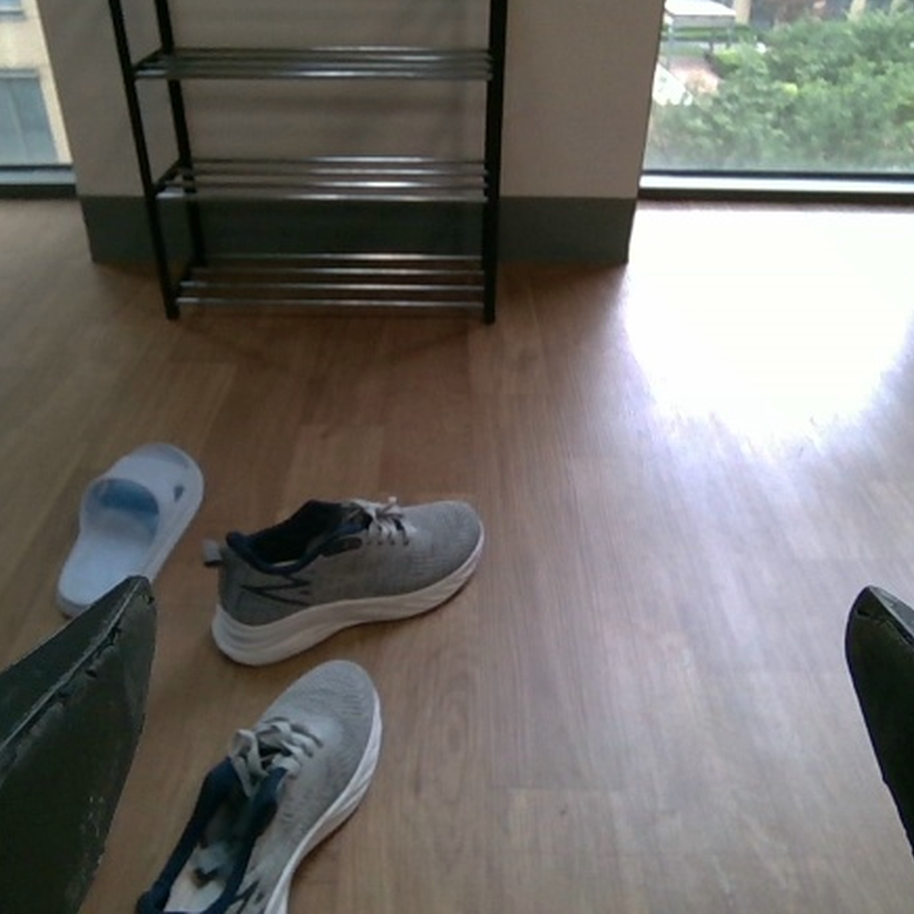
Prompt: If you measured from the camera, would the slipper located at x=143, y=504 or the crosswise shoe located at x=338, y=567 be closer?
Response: the crosswise shoe

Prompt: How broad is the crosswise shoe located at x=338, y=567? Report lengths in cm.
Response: about 10.6 centimetres

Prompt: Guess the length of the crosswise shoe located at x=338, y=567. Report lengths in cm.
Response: about 24.3 centimetres

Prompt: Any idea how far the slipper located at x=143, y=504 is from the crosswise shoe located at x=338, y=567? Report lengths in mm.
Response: about 231 millimetres

